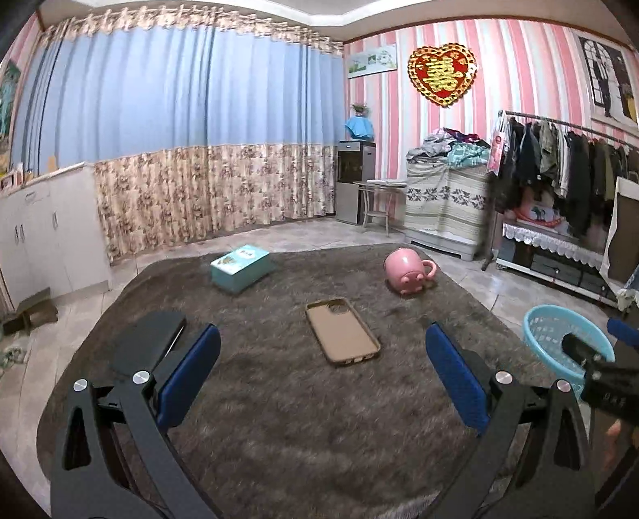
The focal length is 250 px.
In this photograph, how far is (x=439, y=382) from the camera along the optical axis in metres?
0.254

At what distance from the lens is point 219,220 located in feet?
8.033

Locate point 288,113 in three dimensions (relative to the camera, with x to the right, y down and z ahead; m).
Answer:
(-0.347, -1.645, 2.479)

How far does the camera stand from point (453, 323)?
358 millimetres

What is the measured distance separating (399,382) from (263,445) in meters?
0.168

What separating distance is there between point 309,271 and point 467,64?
107.75 inches

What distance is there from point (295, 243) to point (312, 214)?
912 mm

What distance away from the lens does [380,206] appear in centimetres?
282.9

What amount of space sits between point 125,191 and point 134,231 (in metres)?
0.383

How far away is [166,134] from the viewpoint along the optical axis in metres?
1.754

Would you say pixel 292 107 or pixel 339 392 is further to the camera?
pixel 292 107

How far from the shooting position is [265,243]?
2.313m

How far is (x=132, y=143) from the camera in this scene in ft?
5.163

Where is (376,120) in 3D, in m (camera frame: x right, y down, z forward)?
(0.696, -1.704, 2.689)

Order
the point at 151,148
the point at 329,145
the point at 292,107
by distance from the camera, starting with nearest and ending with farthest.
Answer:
the point at 151,148, the point at 292,107, the point at 329,145

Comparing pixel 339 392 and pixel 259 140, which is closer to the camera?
pixel 339 392

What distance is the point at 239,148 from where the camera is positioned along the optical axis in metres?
2.307

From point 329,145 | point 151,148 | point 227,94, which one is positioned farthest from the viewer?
point 329,145

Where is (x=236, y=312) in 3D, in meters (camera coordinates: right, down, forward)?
(-0.140, 0.089, 0.401)

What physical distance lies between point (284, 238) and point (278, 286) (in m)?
2.022

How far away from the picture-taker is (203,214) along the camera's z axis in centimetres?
228.4

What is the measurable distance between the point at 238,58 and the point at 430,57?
2064mm

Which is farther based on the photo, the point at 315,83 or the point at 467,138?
the point at 315,83
